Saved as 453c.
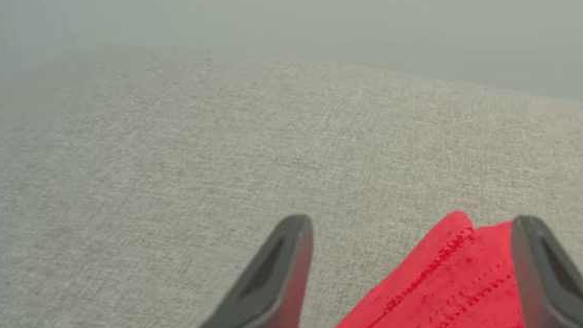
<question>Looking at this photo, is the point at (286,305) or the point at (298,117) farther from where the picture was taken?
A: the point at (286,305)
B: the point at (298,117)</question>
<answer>B</answer>
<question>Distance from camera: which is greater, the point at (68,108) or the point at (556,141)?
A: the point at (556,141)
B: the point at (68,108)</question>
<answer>B</answer>
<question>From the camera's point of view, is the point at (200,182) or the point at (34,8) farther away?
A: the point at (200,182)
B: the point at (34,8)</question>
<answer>B</answer>
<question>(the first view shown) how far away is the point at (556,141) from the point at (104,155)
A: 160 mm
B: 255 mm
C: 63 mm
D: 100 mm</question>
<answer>B</answer>
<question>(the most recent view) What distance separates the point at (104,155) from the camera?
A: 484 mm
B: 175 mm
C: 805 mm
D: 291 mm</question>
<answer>D</answer>
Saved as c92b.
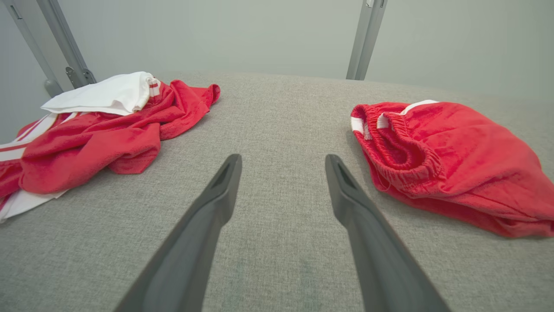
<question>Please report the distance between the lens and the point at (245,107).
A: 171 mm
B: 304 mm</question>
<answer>B</answer>
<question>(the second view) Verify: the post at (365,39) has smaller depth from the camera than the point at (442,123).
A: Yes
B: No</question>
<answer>B</answer>
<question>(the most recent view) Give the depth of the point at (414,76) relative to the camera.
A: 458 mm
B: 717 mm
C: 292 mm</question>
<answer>B</answer>
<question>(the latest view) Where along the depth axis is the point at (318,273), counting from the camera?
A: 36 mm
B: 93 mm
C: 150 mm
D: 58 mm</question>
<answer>C</answer>
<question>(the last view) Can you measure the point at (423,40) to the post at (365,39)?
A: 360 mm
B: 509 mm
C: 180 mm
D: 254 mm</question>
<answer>C</answer>
